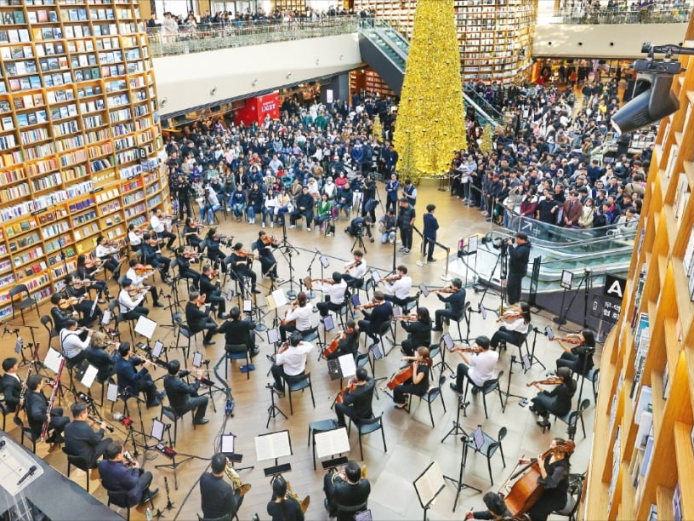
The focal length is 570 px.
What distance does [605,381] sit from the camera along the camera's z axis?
19.8 ft

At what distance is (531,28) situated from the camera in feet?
97.4

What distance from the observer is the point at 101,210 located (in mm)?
12077

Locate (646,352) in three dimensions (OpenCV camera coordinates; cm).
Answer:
(191, 59, 385)

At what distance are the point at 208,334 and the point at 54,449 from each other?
112 inches

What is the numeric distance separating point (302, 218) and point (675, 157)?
35.9ft

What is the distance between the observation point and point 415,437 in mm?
7132

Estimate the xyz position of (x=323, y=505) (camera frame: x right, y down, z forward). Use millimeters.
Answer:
(-263, 2664, 6254)

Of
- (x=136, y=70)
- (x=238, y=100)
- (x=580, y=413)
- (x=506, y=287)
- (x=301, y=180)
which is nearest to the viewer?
(x=580, y=413)

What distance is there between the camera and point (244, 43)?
19709 mm

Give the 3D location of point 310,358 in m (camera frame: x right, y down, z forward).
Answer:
(-0.58, 1.51, 8.81)

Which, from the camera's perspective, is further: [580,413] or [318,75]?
[318,75]

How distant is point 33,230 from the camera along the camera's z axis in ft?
35.0

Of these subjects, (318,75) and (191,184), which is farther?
(318,75)

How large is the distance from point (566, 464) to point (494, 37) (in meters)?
24.8

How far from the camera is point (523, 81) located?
3017cm

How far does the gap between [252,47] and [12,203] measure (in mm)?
12105

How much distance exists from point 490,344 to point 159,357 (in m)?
4.74

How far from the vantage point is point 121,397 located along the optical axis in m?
7.33

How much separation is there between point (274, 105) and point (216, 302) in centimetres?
1633

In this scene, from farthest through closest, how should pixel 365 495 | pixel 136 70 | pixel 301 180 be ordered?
pixel 301 180 > pixel 136 70 > pixel 365 495

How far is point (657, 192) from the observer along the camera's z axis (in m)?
4.93

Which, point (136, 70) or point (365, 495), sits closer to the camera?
point (365, 495)
